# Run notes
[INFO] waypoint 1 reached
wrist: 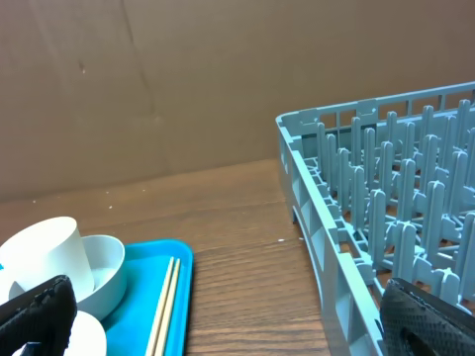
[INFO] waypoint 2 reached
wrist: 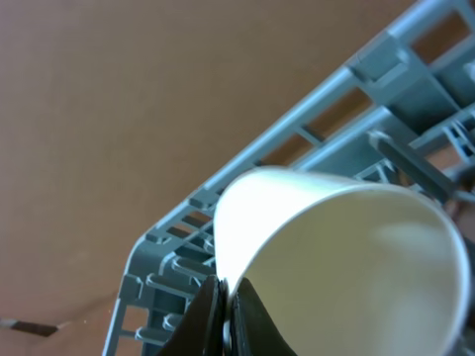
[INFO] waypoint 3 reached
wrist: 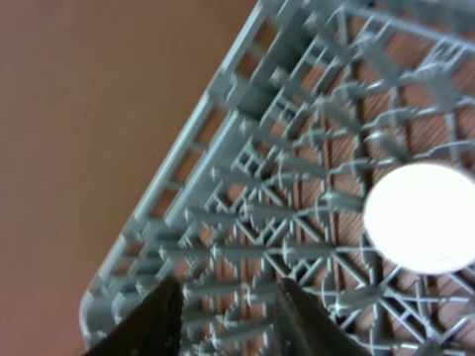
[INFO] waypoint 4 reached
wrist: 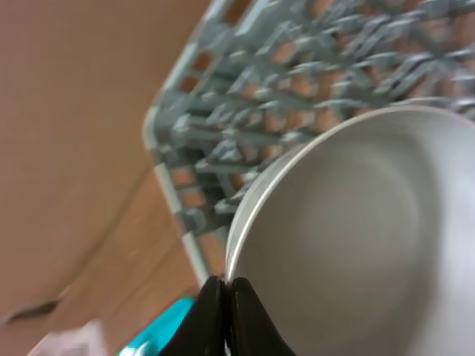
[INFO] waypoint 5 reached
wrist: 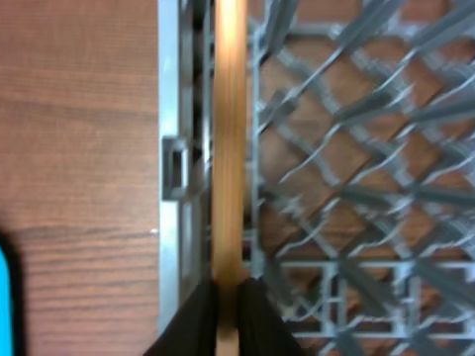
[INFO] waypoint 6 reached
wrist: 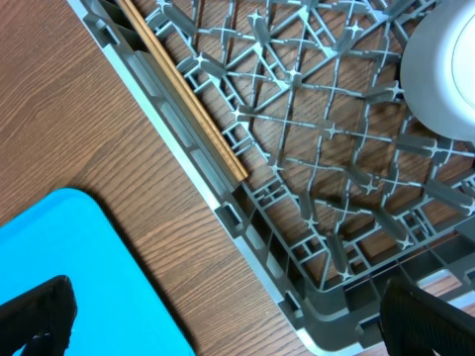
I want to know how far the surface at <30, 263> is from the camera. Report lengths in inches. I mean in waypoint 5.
roughly 9.8 inches

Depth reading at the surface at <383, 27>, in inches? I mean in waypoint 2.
roughly 9.7 inches

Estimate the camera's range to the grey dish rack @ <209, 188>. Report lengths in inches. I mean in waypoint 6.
roughly 10.3 inches

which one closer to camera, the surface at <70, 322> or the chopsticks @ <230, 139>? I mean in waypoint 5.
the chopsticks @ <230, 139>

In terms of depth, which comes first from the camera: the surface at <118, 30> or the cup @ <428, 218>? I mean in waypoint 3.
the cup @ <428, 218>

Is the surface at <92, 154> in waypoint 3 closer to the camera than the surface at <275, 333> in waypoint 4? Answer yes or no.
no

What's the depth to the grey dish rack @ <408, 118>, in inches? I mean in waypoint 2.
roughly 9.3 inches

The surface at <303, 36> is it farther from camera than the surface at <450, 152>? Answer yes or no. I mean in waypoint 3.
yes

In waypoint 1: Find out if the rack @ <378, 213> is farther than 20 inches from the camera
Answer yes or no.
no

